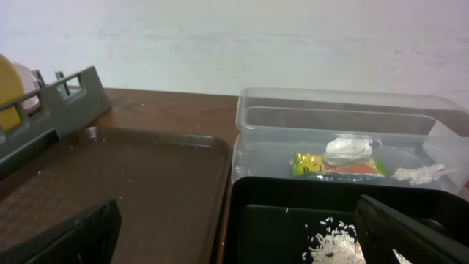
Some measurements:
Ignoring sideways offset, the black tray @ (267, 232) is ahead of the fingertips along the approach axis by 13 cm.
The lateral shift required before the jaws line up with the black tray @ (267, 232) is 4 cm right.
To line up on the black tray @ (267, 232), the camera view shows the gripper should go down.
